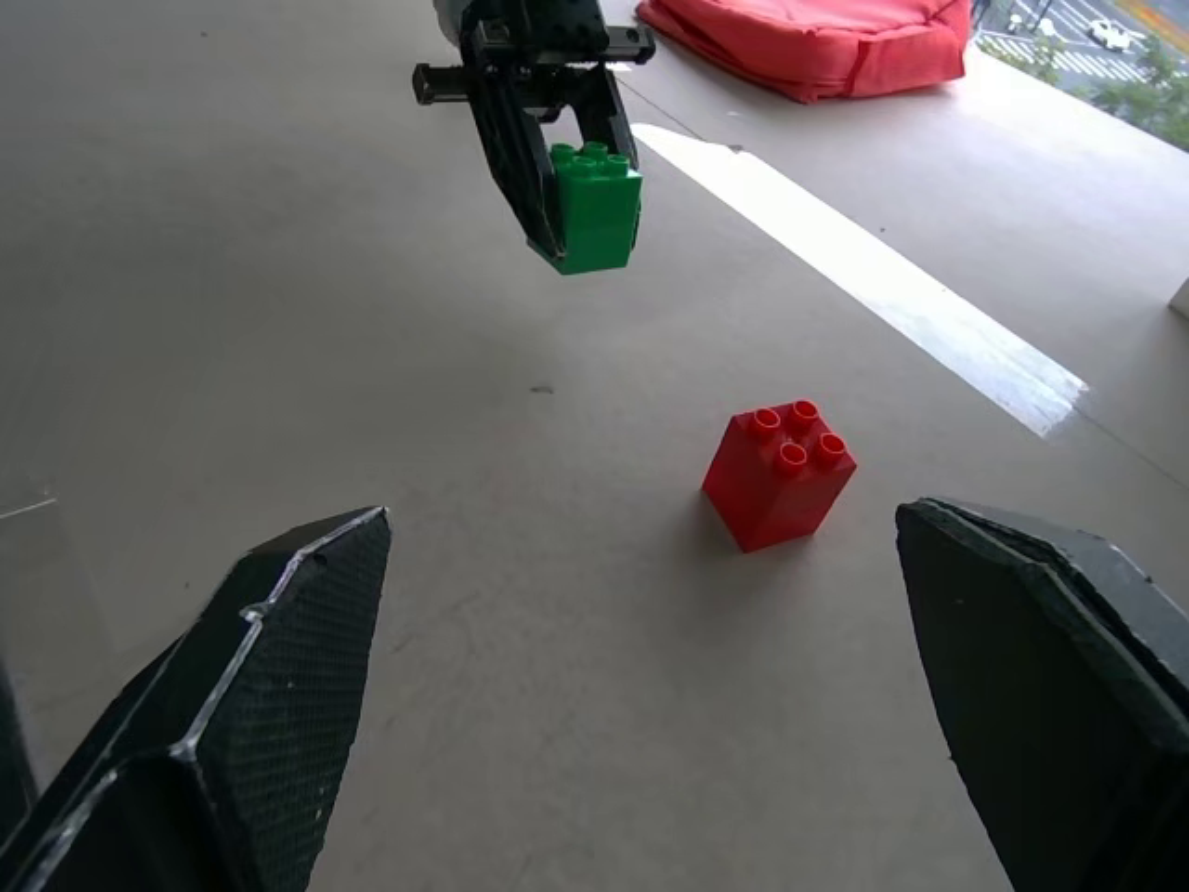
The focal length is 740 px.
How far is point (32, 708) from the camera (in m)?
0.177
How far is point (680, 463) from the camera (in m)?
0.262
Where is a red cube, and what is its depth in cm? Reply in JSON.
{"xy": [777, 472], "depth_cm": 22.0}
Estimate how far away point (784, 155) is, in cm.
45.1
